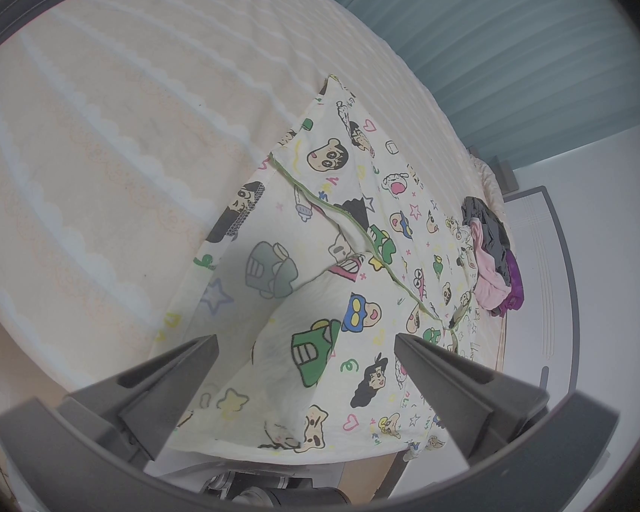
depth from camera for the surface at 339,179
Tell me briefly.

The camera is separated from the surface at 339,179 by 7.7 inches.

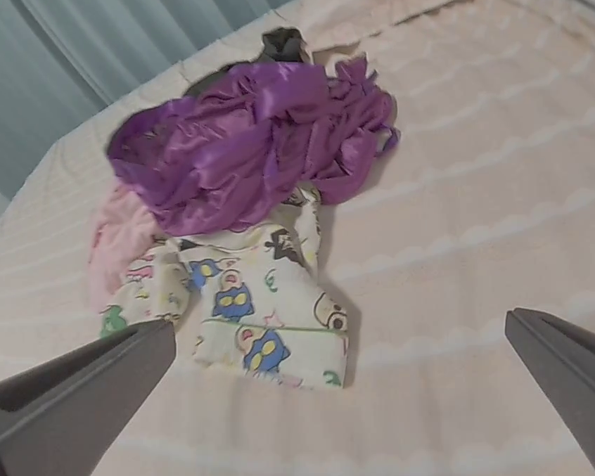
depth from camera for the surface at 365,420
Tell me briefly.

The camera is separated from the surface at 365,420 by 9.9 inches.

